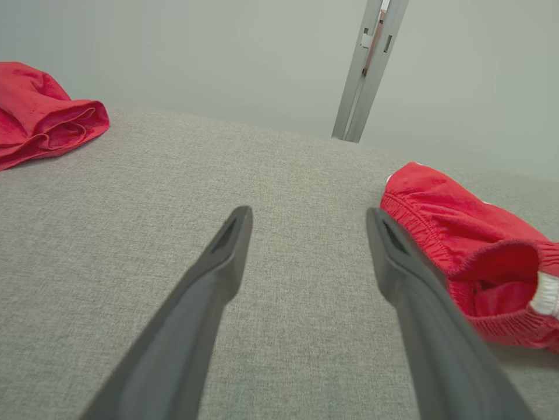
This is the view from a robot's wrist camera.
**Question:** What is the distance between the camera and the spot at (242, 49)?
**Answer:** approximately 62.5 centimetres

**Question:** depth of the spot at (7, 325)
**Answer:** approximately 16.5 centimetres

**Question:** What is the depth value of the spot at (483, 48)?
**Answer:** approximately 58.3 centimetres

